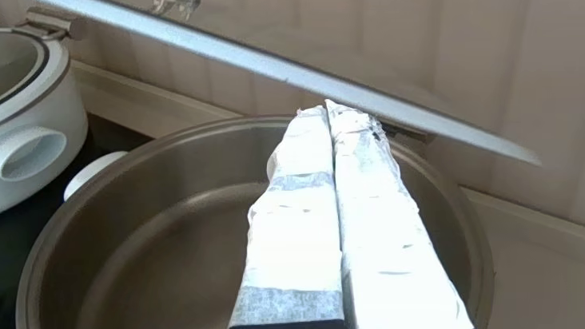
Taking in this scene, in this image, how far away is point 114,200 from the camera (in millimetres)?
451

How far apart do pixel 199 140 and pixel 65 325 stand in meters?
0.199

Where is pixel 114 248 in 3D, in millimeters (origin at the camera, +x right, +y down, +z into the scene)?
(-159, 75, 461)

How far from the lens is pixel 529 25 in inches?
16.24

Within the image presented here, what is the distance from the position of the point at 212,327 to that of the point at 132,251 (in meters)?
0.105

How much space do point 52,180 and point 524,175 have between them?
1.747ft

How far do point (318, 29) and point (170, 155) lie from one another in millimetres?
197

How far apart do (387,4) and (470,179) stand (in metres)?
0.194

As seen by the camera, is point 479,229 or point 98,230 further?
point 98,230

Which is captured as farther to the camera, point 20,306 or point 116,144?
point 116,144

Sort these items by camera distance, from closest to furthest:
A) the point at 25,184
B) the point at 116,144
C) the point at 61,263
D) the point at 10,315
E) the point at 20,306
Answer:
the point at 20,306
the point at 61,263
the point at 10,315
the point at 25,184
the point at 116,144

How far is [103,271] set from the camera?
17.57 inches

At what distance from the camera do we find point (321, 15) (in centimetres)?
51.9

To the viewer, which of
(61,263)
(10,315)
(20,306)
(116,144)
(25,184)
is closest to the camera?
(20,306)

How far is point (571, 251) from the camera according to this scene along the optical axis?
0.484 m

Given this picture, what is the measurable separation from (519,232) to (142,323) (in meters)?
0.362

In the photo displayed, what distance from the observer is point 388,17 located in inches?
18.81

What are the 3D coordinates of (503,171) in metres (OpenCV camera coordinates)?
(0.203, 0.006, 0.498)

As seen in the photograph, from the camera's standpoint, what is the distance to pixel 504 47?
433 mm

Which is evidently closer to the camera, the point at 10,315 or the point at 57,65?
the point at 10,315

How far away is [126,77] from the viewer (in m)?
0.778

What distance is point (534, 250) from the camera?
1.636 ft

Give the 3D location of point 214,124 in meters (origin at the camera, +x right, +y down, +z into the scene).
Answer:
(-0.076, -0.039, 0.503)
